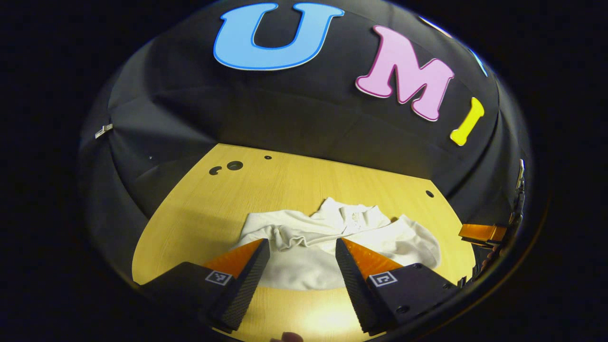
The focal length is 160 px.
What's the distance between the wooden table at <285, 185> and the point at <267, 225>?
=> Around 16.2 centimeters.
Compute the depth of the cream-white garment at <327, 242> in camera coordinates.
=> Looks like 28.1 centimeters.
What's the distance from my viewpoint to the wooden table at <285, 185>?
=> Approximately 42.7 centimeters.
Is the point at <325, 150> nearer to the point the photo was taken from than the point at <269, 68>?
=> No.
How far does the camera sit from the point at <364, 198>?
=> 43.4 centimeters from the camera.
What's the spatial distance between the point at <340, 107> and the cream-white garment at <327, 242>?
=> I get 38.9 centimeters.
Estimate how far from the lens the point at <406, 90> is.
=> I'd estimate 30.1 centimeters.
